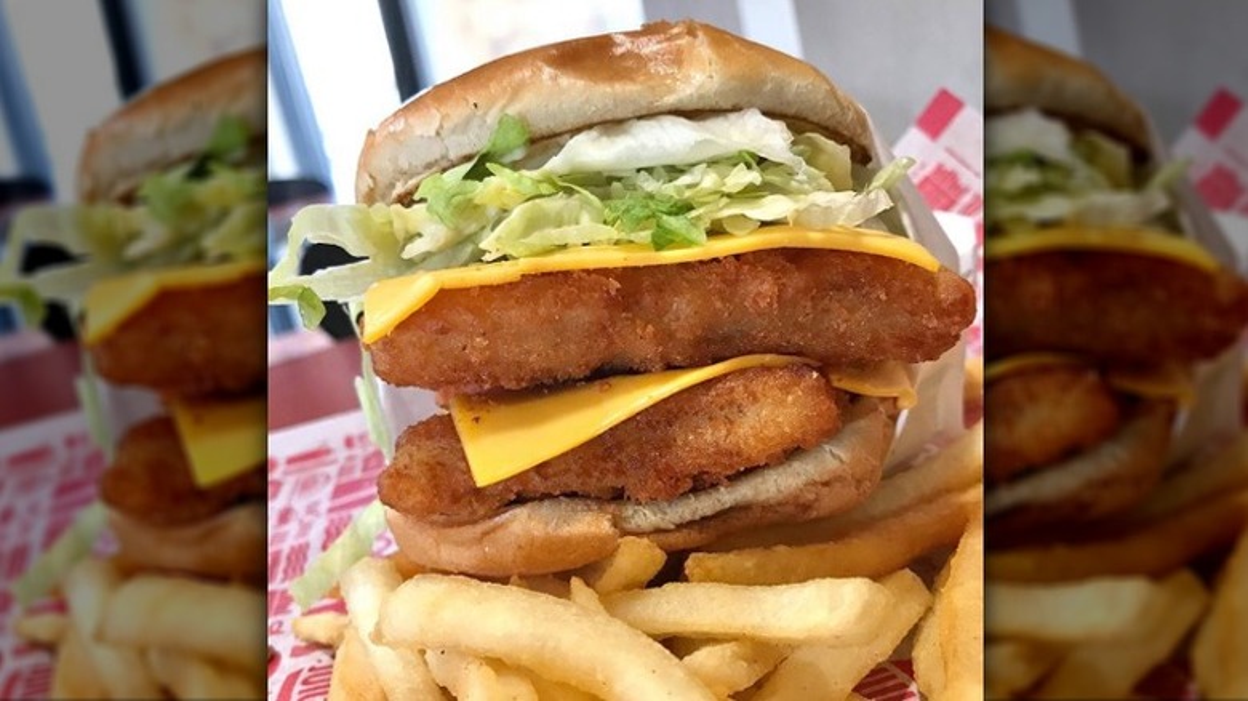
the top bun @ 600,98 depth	313 millimetres.
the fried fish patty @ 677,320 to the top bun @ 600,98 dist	44 millimetres.
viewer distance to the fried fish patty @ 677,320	312 millimetres.
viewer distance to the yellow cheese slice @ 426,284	303 millimetres.
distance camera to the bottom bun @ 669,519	310 millimetres.
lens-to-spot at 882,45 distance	304 millimetres.
